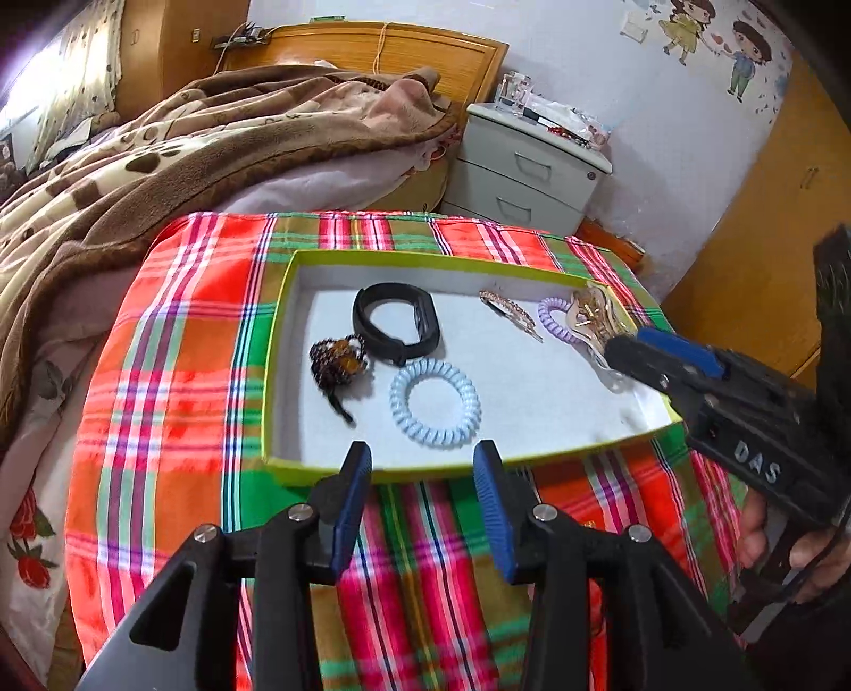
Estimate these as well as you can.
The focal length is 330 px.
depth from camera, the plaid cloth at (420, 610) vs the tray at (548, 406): closer
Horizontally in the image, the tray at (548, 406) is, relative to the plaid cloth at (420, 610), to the right.
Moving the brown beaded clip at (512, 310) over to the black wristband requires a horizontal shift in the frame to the left.
